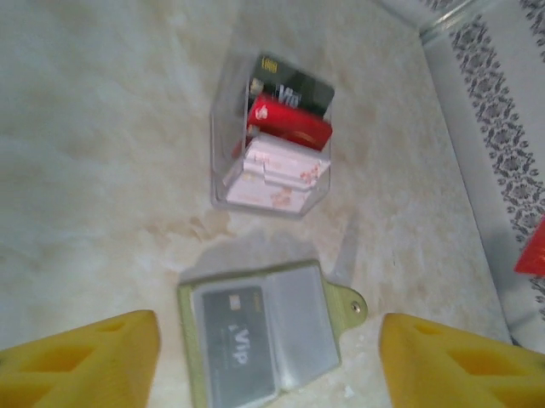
From the viewpoint of this photo, the grey card near (232, 347) is twenty-six centimetres away.
The camera's distance to the surface at (445, 43) comes out to seventy-seven centimetres.
The camera is separated from the surface at (456, 201) by sixty-two centimetres.
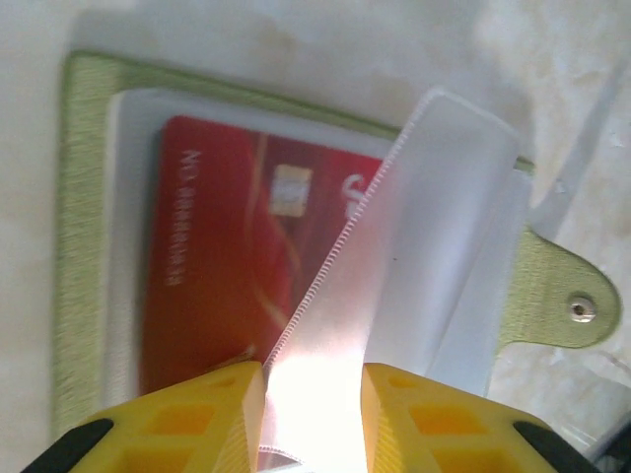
From the viewpoint of this photo, the lifted translucent pocket leaf near (414, 246) is twelve centimetres away.
The camera's distance to the surface at (270, 305) comes out to nine centimetres.
The camera is separated from the surface at (233, 380) by eight centimetres.
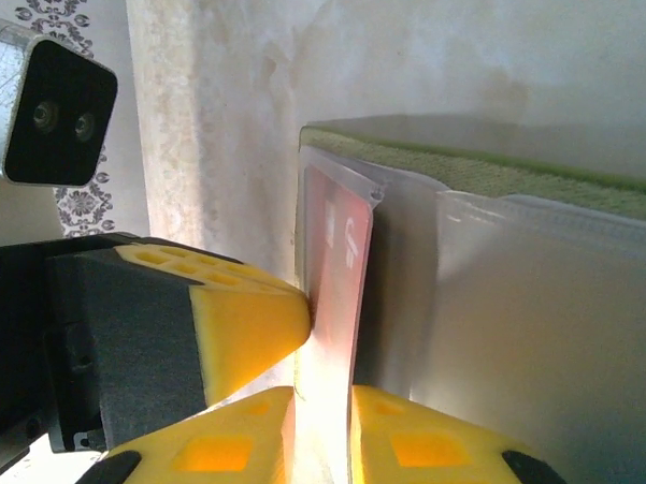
From the viewpoint of this photo, the red card near (335, 249) is twelve centimetres away.
The camera's distance to the surface at (40, 173) comes out to thirteen centimetres.
The camera is separated from the surface at (198, 226) by twenty-nine centimetres.
